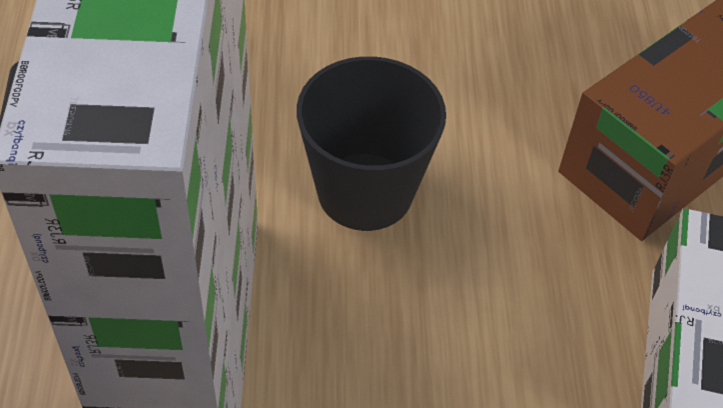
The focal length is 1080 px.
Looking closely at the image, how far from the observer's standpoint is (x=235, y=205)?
1.652ft

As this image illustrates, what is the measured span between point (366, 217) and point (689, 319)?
0.630ft

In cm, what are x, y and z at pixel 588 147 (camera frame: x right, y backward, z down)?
(13.6, -65.2, -3.4)

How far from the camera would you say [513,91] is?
0.730m

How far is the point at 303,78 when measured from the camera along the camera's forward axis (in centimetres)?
72.9

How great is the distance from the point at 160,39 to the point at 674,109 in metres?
0.361

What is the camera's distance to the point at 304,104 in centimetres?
61.9

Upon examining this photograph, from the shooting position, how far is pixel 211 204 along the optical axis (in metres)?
0.407

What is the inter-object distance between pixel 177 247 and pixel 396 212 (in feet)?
0.976

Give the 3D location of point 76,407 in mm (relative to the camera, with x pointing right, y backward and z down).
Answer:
(-154, -580, 110)

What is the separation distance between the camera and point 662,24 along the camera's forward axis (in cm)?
77.4

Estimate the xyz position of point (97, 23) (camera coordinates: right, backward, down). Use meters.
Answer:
(-0.089, -0.362, -0.061)

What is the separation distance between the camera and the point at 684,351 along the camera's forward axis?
1.778 feet

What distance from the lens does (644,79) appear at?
0.637 metres

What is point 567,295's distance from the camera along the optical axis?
63.6 cm

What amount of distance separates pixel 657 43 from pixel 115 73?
15.88 inches
